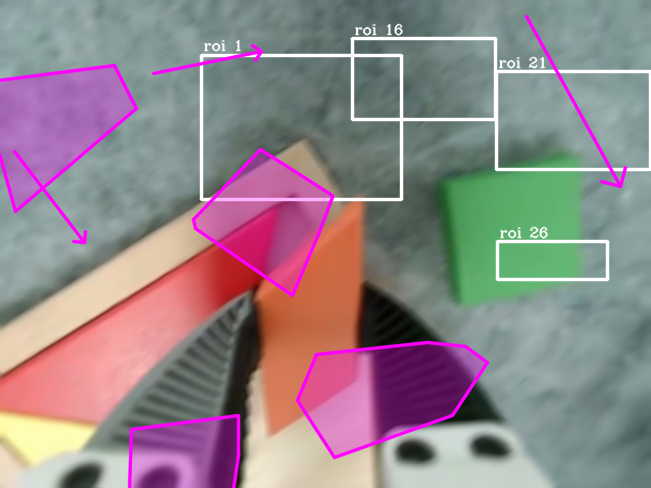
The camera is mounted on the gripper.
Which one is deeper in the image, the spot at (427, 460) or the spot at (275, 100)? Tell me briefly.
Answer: That would be the spot at (275, 100).
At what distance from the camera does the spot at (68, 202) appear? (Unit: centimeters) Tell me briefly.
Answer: Depth: 12.5 centimeters.
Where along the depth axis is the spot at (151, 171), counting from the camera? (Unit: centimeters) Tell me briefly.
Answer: Close to 12.3 centimeters.
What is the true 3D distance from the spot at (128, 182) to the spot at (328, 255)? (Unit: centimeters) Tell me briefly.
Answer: Somewhere around 5.8 centimeters.
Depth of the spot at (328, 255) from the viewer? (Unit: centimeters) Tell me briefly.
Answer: Roughly 11.0 centimeters.
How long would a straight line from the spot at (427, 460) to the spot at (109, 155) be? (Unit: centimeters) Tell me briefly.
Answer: About 10.3 centimeters apart.
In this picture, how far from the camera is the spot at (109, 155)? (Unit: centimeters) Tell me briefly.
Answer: About 12.2 centimeters from the camera.
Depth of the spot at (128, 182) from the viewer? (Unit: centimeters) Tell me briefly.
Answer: 12.4 centimeters, roughly.
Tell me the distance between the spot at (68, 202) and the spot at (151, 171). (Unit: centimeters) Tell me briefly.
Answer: My estimate is 2.5 centimeters.
